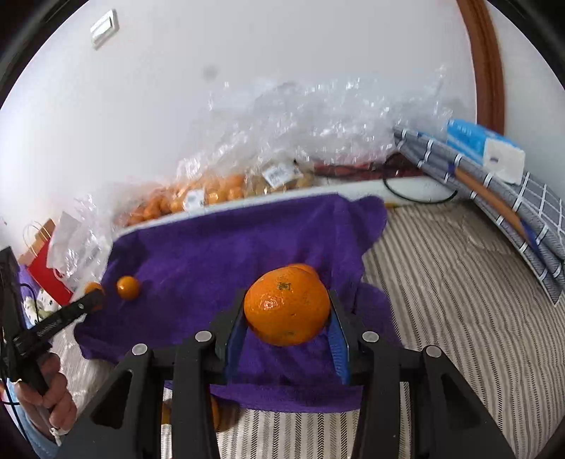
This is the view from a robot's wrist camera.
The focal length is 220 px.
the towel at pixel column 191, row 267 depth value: 25.4 cm.
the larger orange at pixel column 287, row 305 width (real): 4.0 cm.
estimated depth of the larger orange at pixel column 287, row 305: 9.0 cm.
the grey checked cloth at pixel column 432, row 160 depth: 20.9 cm.
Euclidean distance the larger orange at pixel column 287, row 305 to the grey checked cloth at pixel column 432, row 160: 24.8 cm.
